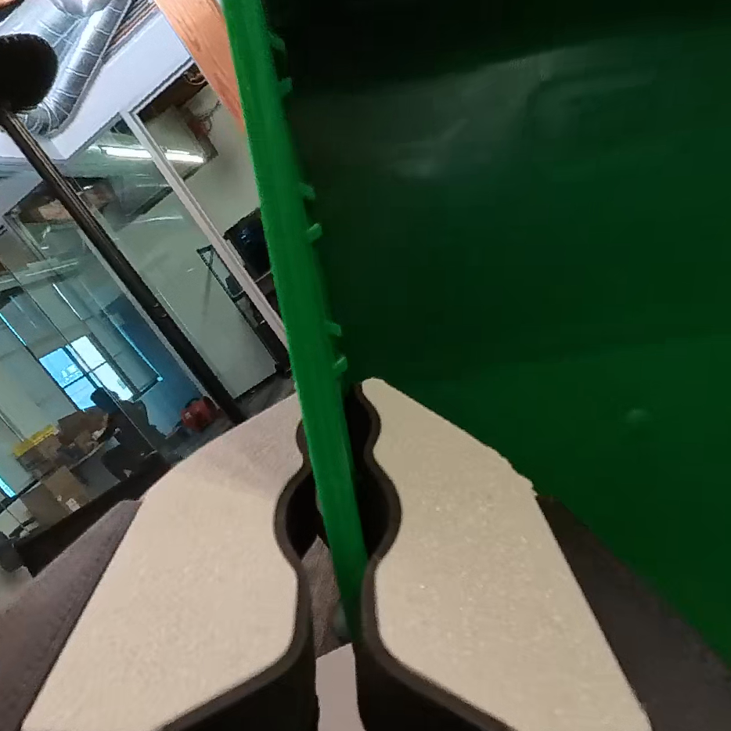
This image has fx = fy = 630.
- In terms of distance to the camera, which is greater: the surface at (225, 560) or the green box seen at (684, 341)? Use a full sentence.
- Between the green box seen at (684, 341) and the surface at (225, 560), the one that lies farther from the camera is the green box seen at (684, 341).
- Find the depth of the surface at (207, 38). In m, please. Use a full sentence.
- The surface at (207, 38) appears at a camera distance of 2.663 m.
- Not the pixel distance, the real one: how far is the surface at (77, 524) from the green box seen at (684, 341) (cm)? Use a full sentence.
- Taking depth into account, the surface at (77, 524) and the green box seen at (684, 341) are 465.7 cm apart.
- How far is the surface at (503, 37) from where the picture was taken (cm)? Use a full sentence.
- Along the camera's viewing axis, the surface at (503, 37) is 18.1 cm out.
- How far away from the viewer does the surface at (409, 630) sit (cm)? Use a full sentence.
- The surface at (409, 630) has a depth from the camera of 7.1 cm.
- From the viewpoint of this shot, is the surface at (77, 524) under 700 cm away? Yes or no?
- yes
